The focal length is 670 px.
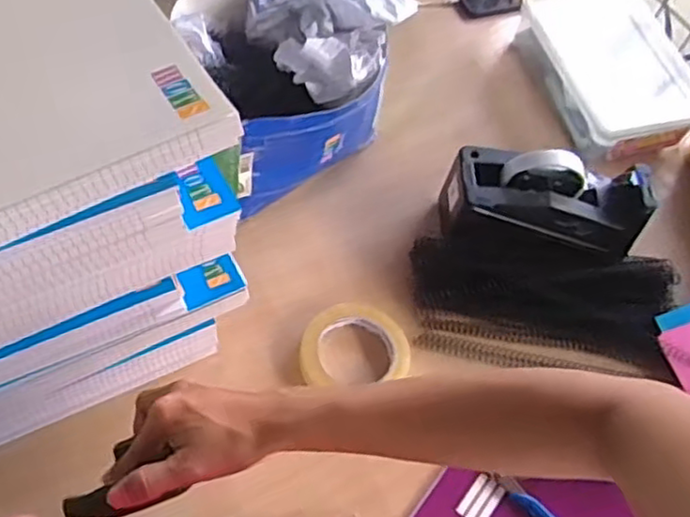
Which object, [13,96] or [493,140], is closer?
[13,96]

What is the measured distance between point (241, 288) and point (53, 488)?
34.6cm

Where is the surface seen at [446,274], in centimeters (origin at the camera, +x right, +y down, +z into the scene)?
(10.4, 1.9, 72.3)

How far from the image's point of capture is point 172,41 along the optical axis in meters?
0.434

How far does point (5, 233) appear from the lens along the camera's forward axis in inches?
15.84

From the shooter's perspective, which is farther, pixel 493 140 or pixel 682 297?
pixel 493 140

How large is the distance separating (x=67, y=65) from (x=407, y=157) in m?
0.489

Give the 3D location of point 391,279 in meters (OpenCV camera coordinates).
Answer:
(0.049, 0.025, 0.760)

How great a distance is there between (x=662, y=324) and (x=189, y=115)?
22.52 inches

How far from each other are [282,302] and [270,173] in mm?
136

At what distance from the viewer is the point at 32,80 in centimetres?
41.0

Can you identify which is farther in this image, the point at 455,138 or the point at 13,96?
the point at 455,138

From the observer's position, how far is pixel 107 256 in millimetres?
464

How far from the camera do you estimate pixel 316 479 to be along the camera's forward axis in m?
0.623

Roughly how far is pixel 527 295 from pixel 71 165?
1.676 feet

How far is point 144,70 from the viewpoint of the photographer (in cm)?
41.7

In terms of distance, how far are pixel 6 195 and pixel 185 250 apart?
0.474 feet

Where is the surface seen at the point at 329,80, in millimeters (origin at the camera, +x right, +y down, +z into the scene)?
(-19, -177, 691)

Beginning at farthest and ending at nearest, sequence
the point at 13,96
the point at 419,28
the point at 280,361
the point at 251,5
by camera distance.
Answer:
the point at 419,28, the point at 251,5, the point at 280,361, the point at 13,96

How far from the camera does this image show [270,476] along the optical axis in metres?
0.613

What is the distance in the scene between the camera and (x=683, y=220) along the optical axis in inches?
34.69

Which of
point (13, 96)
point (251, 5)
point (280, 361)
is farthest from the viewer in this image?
point (251, 5)

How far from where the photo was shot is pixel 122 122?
1.302 feet
